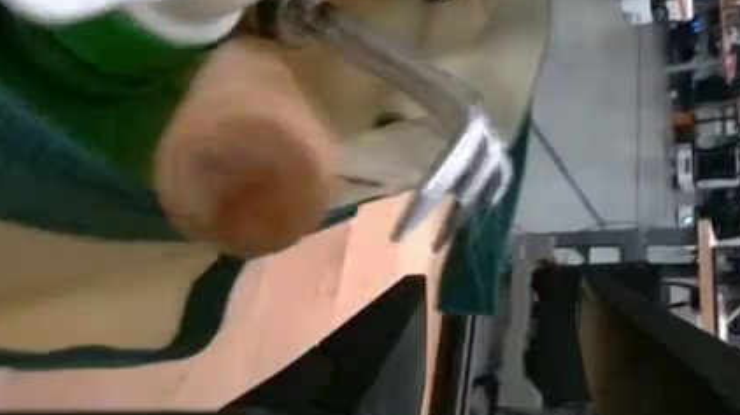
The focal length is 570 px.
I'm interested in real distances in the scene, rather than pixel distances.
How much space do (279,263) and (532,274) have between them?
2.294 metres

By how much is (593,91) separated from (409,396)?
3.898m

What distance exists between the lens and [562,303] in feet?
7.489

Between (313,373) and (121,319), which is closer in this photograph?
(313,373)

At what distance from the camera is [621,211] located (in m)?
3.951

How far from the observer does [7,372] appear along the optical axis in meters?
0.184

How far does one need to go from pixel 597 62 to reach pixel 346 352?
4.053m

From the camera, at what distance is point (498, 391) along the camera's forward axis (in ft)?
7.737

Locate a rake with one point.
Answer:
[441, 160]

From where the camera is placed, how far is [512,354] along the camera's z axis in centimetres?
234.4

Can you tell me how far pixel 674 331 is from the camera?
0.243 feet

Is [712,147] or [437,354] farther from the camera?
[712,147]

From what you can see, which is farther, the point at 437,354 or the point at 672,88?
the point at 672,88

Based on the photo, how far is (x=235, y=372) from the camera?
0.827 ft

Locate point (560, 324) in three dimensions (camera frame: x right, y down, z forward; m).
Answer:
(0.782, 0.483, 2.257)

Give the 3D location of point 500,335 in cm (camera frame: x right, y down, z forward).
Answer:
(57.1, 55.7, 242.5)

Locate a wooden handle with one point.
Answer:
(241, 160)

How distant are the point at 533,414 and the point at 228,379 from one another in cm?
236.9

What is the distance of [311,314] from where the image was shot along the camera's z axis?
29.0 cm
